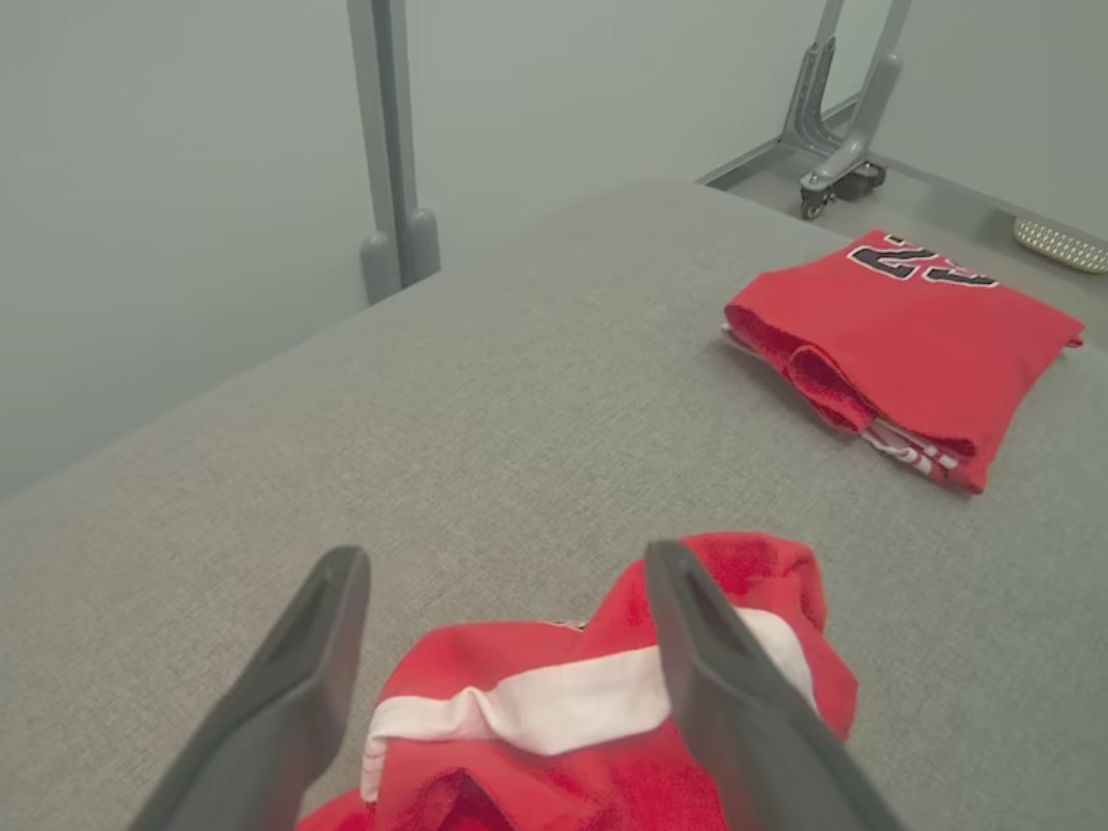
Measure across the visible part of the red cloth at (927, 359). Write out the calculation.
Physical size ≈ 15.2 cm
Endpoints: (760, 276), (1017, 404)
Size in pixels = √((1017 − 760)² + (404 − 276)²) = 287 px
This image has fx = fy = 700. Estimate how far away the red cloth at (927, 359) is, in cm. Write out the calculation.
Distance from the camera = focal length × physical size / size in pixels = 700 × 15.2 / 287 = 37.1 cm
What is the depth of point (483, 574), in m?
0.312
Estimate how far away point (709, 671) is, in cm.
8.0
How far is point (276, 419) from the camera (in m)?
0.388
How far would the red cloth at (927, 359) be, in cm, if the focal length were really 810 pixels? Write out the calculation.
Distance from the camera = focal length × physical size / size in pixels = 810 × 15.2 / 287 = 42.9 cm
